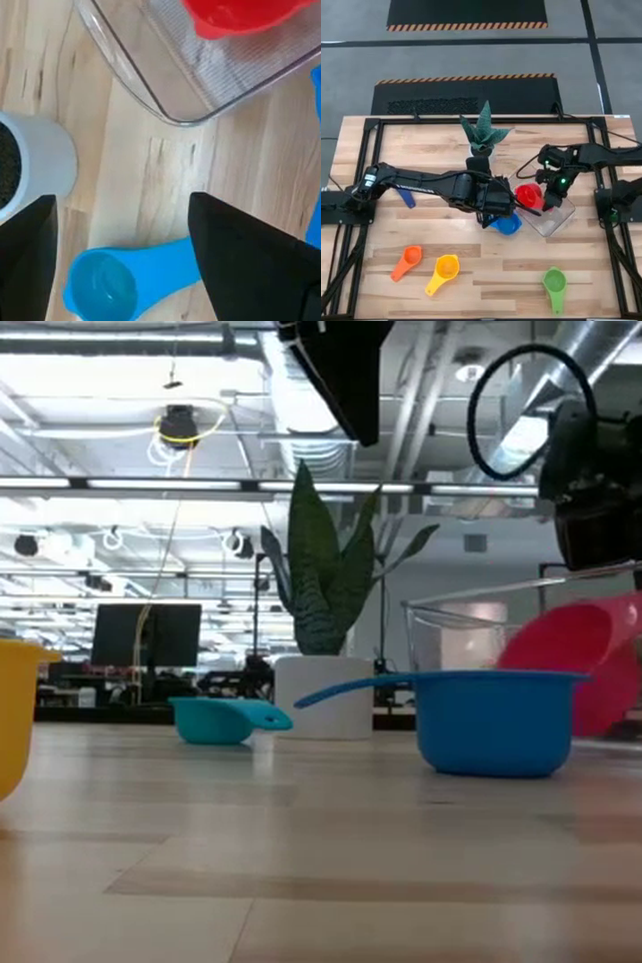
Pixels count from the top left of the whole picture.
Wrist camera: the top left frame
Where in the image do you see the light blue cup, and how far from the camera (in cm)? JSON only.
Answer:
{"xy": [112, 282], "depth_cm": 33.0}

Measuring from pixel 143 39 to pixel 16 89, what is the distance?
0.478ft

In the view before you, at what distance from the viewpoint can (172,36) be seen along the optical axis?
323 mm

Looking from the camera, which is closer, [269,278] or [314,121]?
[269,278]

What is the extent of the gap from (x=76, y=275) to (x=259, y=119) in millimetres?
193

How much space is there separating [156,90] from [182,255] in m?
0.134

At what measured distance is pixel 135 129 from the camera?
0.336 m

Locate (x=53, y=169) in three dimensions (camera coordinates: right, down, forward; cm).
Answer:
(-9.1, 0.8, 32.1)

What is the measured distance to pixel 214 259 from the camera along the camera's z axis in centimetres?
9.4

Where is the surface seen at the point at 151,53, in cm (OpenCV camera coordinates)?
(-0.9, -9.1, 33.0)

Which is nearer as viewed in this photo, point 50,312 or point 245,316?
point 245,316

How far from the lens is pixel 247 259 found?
3.12 inches

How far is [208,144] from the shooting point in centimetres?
31.5

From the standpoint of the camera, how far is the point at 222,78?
31.1 centimetres

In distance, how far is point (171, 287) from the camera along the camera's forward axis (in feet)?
0.967

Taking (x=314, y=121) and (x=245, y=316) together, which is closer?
(x=245, y=316)

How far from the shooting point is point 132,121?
0.337m

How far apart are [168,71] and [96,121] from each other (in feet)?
0.256
